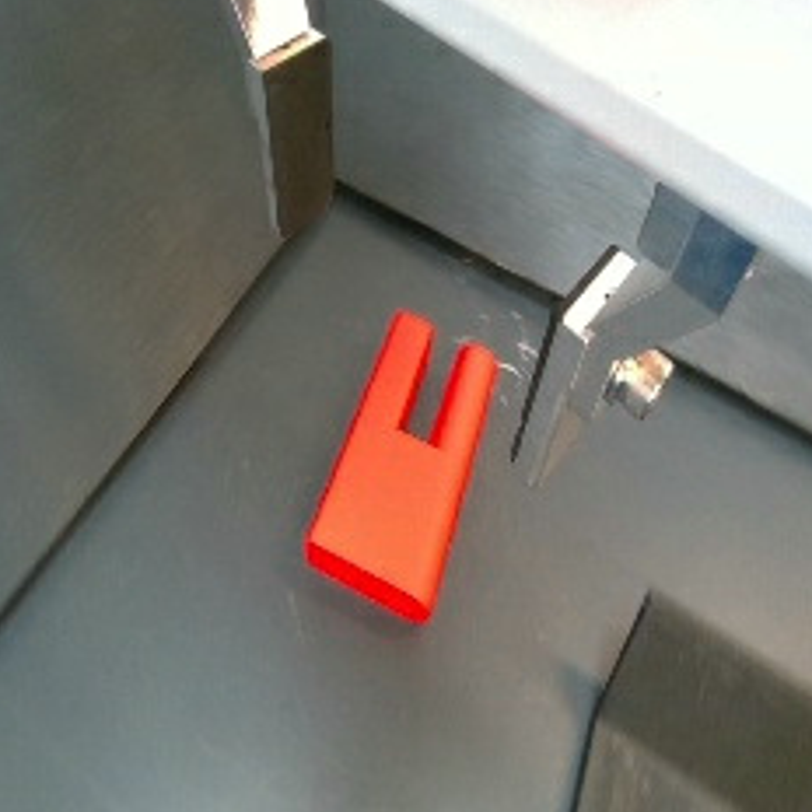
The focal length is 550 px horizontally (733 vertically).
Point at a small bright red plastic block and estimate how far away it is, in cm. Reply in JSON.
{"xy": [383, 526], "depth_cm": 21.4}
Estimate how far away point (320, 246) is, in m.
0.31
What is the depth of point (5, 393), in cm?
20.4
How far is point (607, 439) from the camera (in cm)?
26.3
